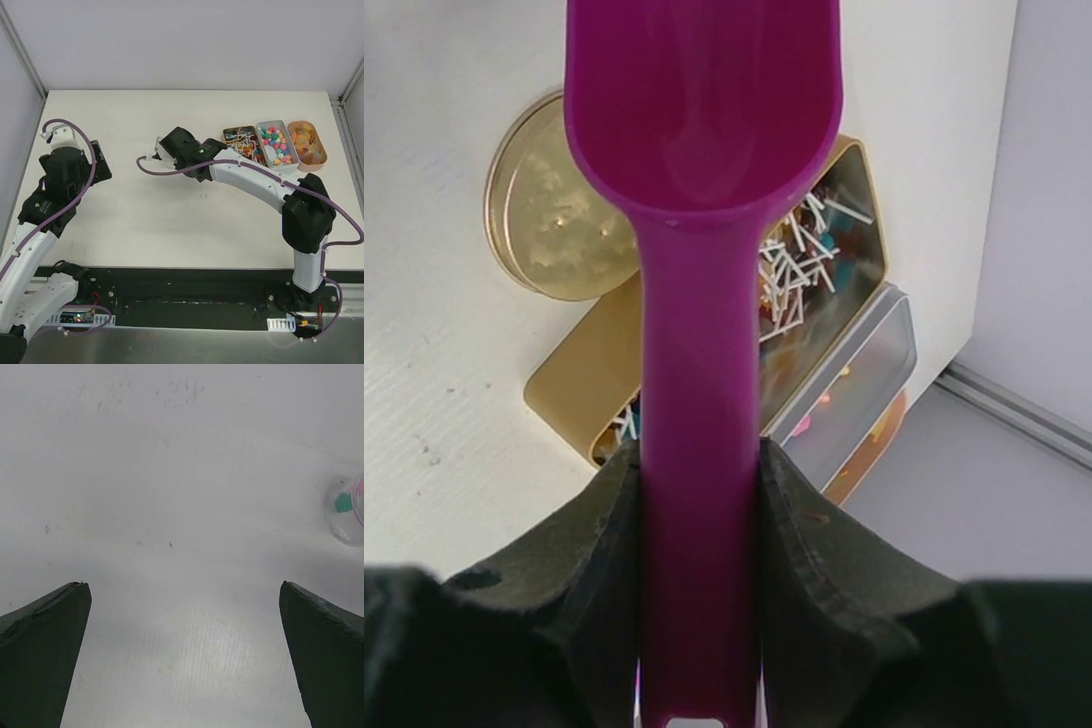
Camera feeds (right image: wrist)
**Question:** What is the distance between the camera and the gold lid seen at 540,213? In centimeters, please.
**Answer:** 24.1 centimeters

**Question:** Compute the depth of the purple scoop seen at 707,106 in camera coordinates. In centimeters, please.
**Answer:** 12.7 centimeters

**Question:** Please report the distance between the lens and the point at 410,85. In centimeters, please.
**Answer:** 19.7 centimeters

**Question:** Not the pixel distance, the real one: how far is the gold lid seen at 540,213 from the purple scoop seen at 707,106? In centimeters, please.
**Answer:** 13.2 centimeters

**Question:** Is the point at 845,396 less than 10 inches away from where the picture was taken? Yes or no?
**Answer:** No

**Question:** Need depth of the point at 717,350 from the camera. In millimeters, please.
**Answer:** 121 millimeters

